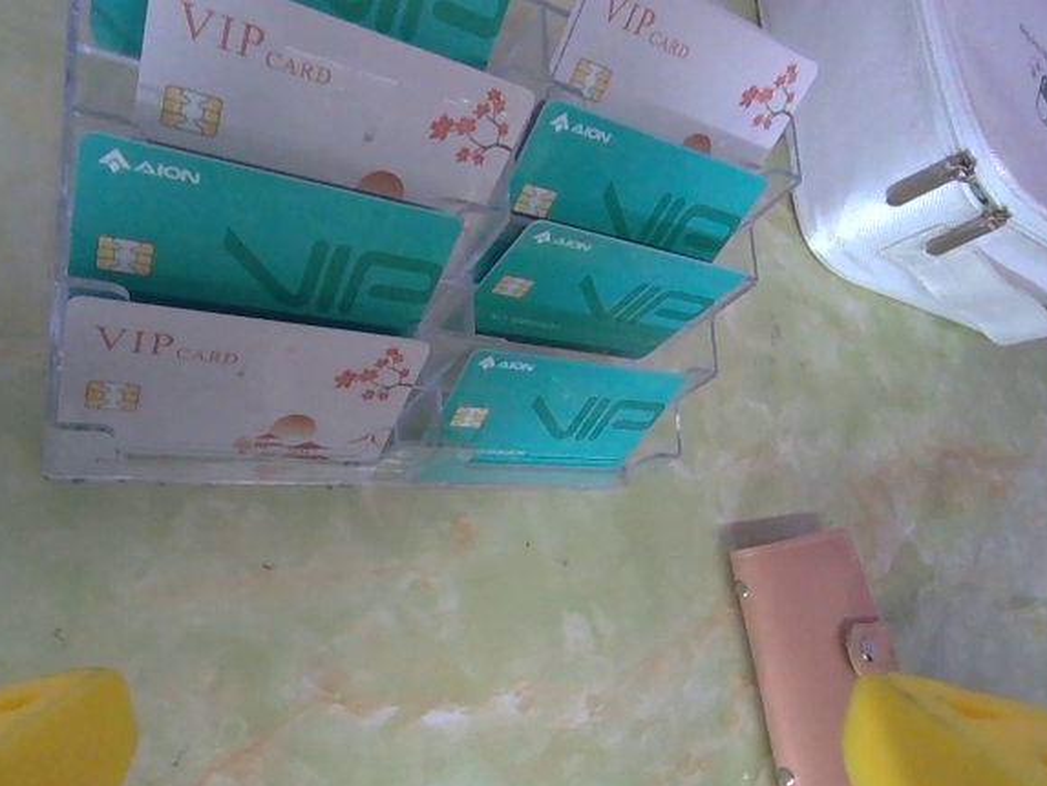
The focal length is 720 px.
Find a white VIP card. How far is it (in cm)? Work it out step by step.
Pixel: (282, 86)
Edges: (143, 53), (516, 142)
Size in pixels = √((516 - 143)² + (142 - 53)²) = 383 px
Physical size ≈ 8.5 cm
Depth = focal length · physical size / size in pixels = 720 · 8.5 / 383 = 16.0 cm
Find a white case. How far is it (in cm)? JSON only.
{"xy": [927, 123], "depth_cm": 34.1}
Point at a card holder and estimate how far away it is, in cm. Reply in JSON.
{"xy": [817, 635], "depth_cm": 29.5}
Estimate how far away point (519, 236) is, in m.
0.190
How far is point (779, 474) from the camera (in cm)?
33.9
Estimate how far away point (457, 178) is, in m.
0.182
